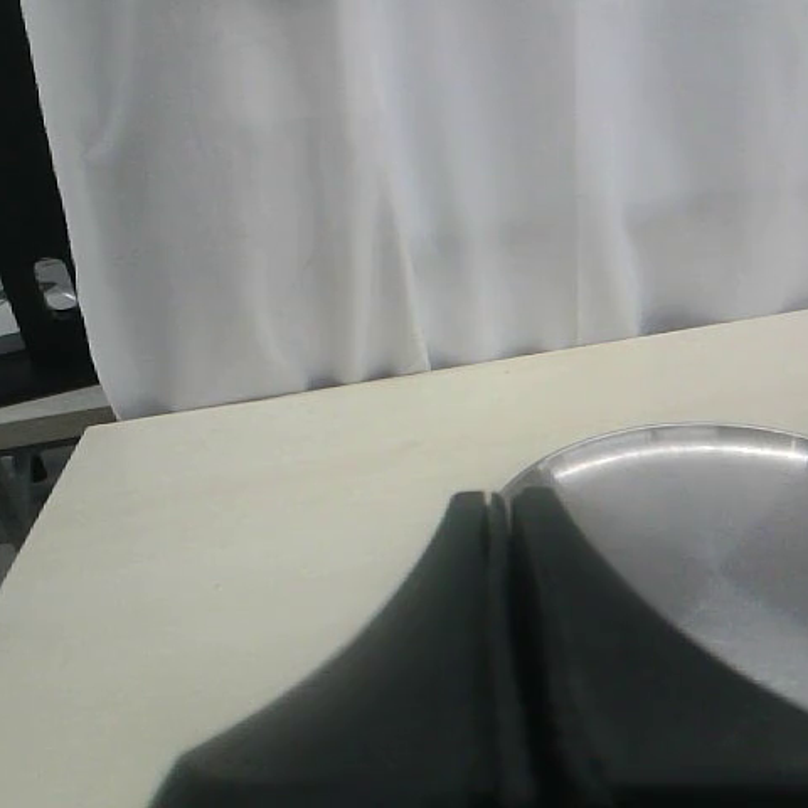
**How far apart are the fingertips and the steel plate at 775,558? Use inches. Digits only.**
13.6

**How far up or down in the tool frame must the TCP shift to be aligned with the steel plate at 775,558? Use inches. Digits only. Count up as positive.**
-6.7

